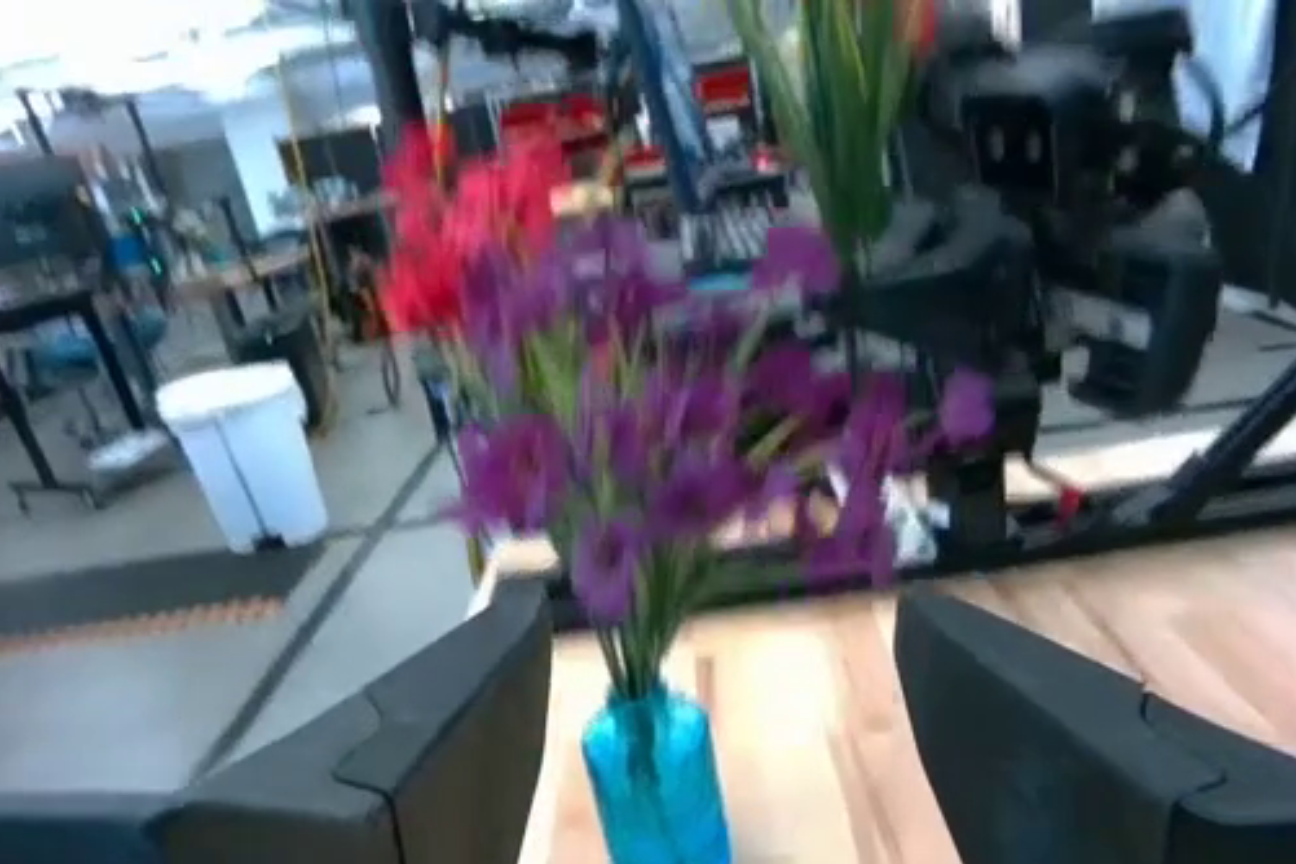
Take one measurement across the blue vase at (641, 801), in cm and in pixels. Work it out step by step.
Physical size ≈ 5.8 cm
Edges: (599, 812), (717, 784)
Size in the image = √((717 − 599)² + (812 − 784)²) = 121 px
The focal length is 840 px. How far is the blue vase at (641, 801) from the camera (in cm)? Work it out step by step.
Depth = focal length × physical size ÷ size in the image = 840 × 5.8 ÷ 121 = 40.3 cm
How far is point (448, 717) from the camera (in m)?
0.07
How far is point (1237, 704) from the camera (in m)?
0.46
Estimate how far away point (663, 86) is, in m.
0.82
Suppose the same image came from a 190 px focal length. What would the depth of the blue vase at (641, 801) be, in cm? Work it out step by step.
Depth = focal length × physical size ÷ size in the image = 190 × 5.8 ÷ 121 = 9.1 cm
